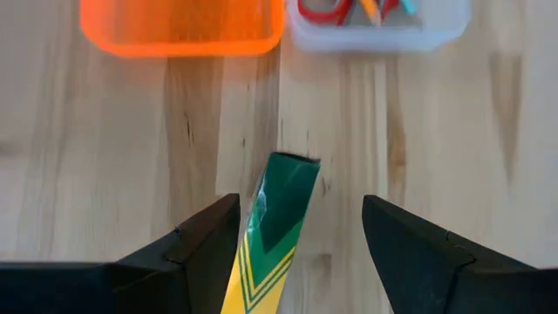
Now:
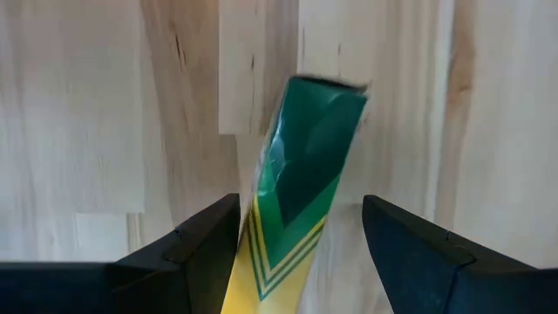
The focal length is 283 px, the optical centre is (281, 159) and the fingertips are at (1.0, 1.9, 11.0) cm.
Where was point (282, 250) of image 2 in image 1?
[264, 272]
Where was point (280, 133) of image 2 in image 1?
[263, 188]
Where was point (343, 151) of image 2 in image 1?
[307, 201]
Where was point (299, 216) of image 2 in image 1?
[275, 247]
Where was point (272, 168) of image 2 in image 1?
[257, 212]
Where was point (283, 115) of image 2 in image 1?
[266, 177]
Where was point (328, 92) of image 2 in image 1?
[296, 162]
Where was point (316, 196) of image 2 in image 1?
[287, 232]
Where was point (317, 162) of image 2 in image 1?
[288, 208]
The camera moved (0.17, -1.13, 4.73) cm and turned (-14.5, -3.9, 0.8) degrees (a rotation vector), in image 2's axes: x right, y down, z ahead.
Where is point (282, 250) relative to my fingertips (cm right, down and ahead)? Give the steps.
In image 1: (264, 272)
Lens distortion: small
Corrected for the turn = (264, 272) rotated by (14.5, 3.9, -0.8) degrees = (285, 195)
Shift in y = 195 - 250 = -55 px
Pixels from centre = 195 - 159 = 36 px
Depth = (focal length * move down - pixels from centre * move ahead) / shift = (283 * (-1.13) - 36 * 4.73) / (-55) = (-319.79 - 170.28) / (-55) = -490.07 / (-55) = 8.9 cm
Right of the camera = (x - centre x) * depth / focal length = (282 - 281) * 8.9 / 283 = 0.0 cm
Down from the camera = (y - centre y) * depth / focal length = (250 - 159) * 8.9 / 283 = 2.9 cm
Offset = (right, down, depth) - fingertips = (0.0, 2.9, 8.9) - (1.0, 1.9, 11.0) = (-1.0, 1.0, -2.1) cm
Between the fingers? yes
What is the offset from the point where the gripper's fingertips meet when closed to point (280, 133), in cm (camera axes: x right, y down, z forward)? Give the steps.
In image 1: (263, 188)
Lens distortion: small, but the point shifts too little to triangulate reliably
Depth ~ 9.2 cm
Right of the camera = (x - centre x) * depth / focal length = (280 - 281) * 9.2 / 283 = 0.0 cm
Down from the camera = (y - centre y) * depth / focal length = (133 - 159) * 9.2 / 283 = -0.8 cm
Offset = (right, down, depth) - fingertips = (0.0, -0.8, 9.2) - (1.0, 1.9, 11.0) = (-1.0, -2.7, -1.8) cm
Between the fingers? no
